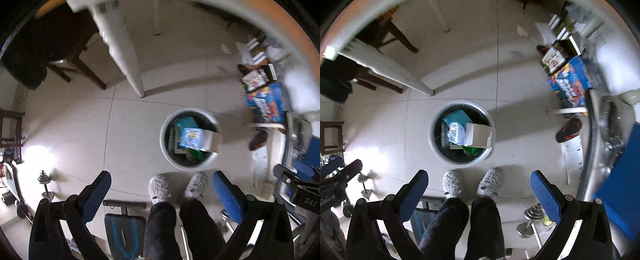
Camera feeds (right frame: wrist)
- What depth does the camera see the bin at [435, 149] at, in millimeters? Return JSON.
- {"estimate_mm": 450}
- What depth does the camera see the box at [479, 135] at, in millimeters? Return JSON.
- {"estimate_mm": 394}
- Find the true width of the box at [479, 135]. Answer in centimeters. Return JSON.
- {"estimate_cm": 8.6}
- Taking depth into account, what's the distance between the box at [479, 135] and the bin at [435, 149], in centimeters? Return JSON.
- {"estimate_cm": 18.6}
